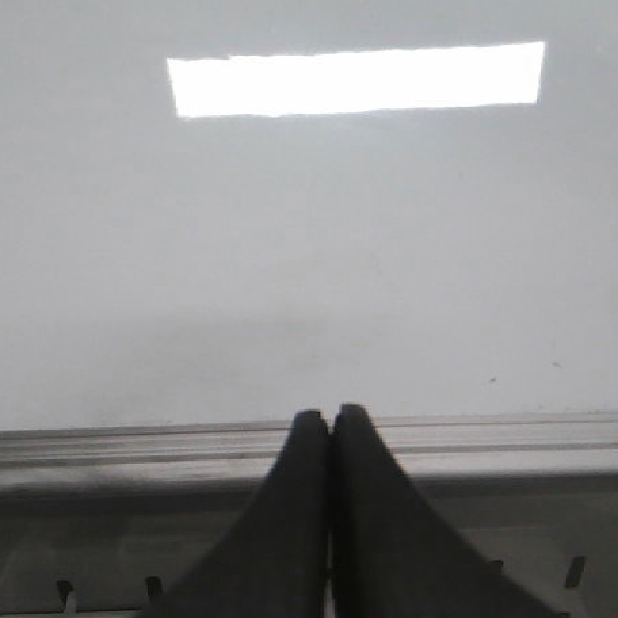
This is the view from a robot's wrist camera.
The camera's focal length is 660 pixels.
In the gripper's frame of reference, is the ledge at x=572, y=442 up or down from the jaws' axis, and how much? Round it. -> 2 in down
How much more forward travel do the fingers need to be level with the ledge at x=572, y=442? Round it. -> Around 3 in
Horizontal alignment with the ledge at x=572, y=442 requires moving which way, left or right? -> Right
